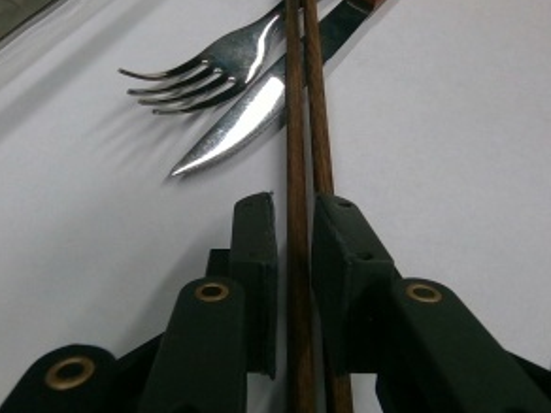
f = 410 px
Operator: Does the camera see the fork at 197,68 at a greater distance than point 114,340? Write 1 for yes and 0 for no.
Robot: 1
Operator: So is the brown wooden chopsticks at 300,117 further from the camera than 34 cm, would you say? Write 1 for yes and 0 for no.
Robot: 0
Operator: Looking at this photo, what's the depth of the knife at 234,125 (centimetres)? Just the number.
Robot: 13.6
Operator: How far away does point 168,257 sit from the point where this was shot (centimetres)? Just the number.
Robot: 11.6
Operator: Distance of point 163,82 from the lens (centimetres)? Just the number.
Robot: 14.4
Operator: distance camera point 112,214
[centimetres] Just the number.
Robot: 12.0
